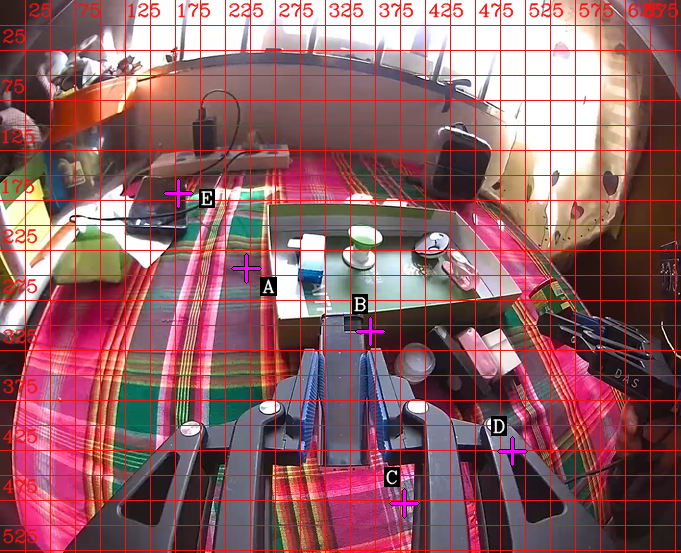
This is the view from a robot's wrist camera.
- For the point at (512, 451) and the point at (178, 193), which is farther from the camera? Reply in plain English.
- Between the point at (178, 193) and the point at (512, 451), the one that lies farther from the camera is the point at (178, 193).
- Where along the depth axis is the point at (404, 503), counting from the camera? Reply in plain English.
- The distance between the lens and the point at (404, 503) is 4.7 in.
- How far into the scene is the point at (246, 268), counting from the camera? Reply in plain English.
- The point at (246, 268) lies at roughly 9.2 in from the camera.
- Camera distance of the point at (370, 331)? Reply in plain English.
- The distance from the camera to the point at (370, 331) is 7.6 in.
